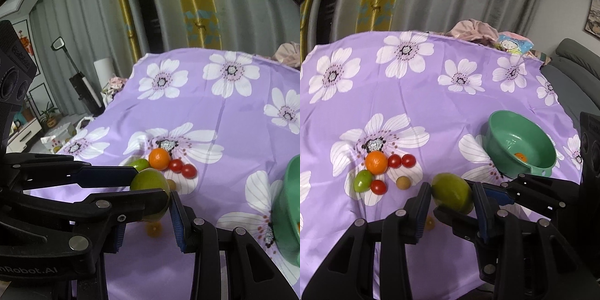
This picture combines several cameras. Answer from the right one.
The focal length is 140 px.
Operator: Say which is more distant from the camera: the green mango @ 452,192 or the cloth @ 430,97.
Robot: cloth
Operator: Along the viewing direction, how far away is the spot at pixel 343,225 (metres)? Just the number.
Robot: 0.150
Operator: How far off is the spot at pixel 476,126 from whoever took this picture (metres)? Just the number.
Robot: 0.400
